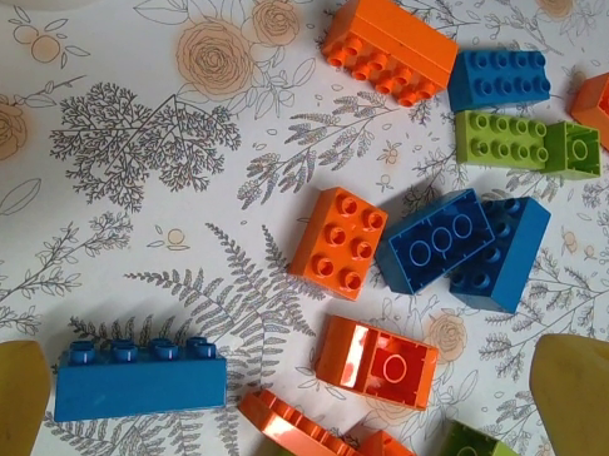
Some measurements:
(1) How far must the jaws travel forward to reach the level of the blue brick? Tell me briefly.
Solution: 2.5 inches along the approach axis.
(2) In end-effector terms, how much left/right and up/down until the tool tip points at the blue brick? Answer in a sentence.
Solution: Translate 2.2 inches left and 3.0 inches down.
